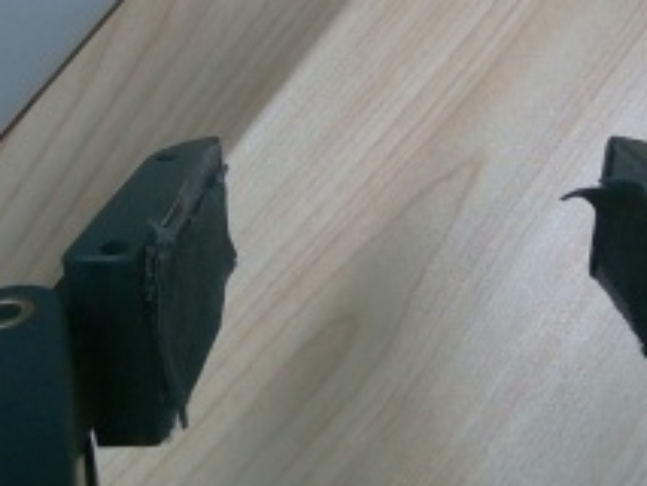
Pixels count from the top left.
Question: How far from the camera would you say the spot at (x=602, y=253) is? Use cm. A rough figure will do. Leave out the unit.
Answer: 10

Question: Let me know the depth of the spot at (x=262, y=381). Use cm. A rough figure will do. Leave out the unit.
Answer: 15

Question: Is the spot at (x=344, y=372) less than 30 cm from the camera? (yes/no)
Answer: yes

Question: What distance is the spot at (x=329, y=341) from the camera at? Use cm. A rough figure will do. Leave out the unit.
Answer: 15

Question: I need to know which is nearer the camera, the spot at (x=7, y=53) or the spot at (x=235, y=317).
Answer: spot at (x=7, y=53)

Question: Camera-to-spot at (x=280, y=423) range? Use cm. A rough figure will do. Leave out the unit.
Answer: 15

